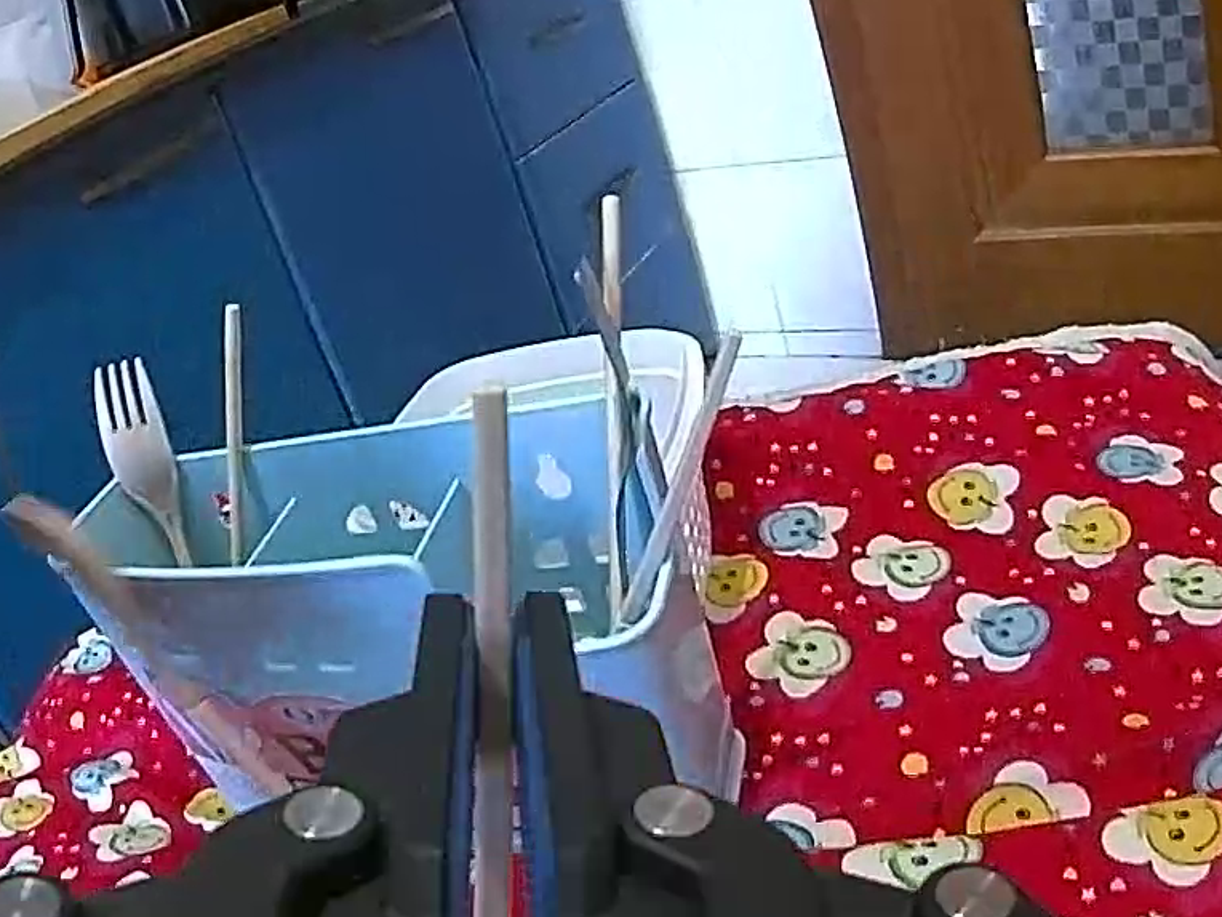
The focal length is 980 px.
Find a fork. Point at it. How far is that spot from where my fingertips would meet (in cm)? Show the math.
Where the fingertips would meet: pixel (493, 645), depth ~ 12.9 cm
Fork: pixel (122, 392), depth ~ 32.1 cm
Forward = object depth - fingertip depth = 32.1 - 12.9 = 19.2 cm
Right of the fingertips ~ -12.6 cm
Down from the fingertips ~ -3.0 cm
Distance = sqrt(forward**2 + right**2 + down**2) = sqrt(19.2**2 + (-12.6)**2 + (-3.0)**2) = 23.2 cm
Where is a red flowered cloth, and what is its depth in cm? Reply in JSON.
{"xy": [1019, 608], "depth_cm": 30.8}
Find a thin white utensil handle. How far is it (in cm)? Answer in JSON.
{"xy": [645, 588], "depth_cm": 24.8}
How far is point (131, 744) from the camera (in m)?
0.414
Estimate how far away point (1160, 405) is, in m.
0.351
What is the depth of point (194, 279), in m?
0.827
